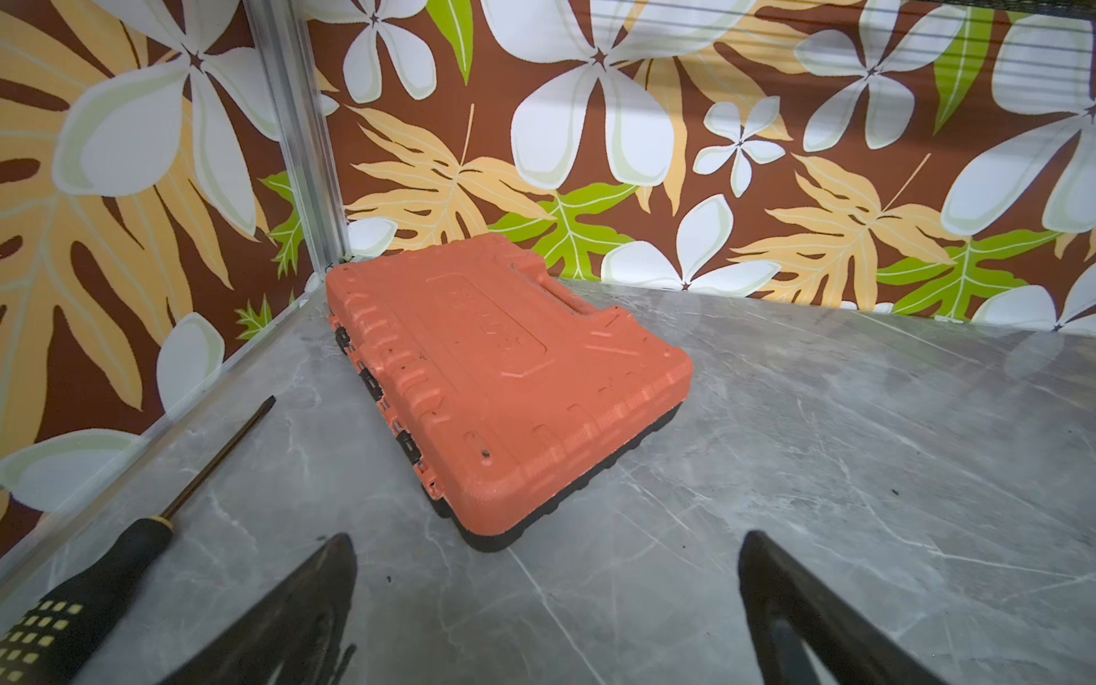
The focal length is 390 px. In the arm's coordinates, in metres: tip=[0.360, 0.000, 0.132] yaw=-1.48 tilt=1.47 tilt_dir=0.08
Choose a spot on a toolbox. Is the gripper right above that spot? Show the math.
Toolbox: pixel (519, 383)
Spot straight below the gripper: below the picture
Error right in the picture ≈ -0.011 m
Error up in the picture ≈ 0.136 m
Picture right, in the arm's axes = (cos(yaw), sin(yaw)) = (cos(-1.48), sin(-1.48)) = (0.091, -0.996)
Picture up, in the arm's axes = (-sin(yaw), cos(yaw)) = (0.996, 0.091)
Move = error right × picture right + error up × picture up = -0.011 × (0.091, -0.996) + 0.136 × (0.996, 0.091) = (0.134, 0.023) m
Goal = tip + move = (0.360, 0.000) + (0.134, 0.023) = (0.494, 0.023) m
Distance to move = √(0.134² + 0.023²) = 0.136 m
Lined up (within 0.02 m)? 0.136 ≥ 0.02, so no
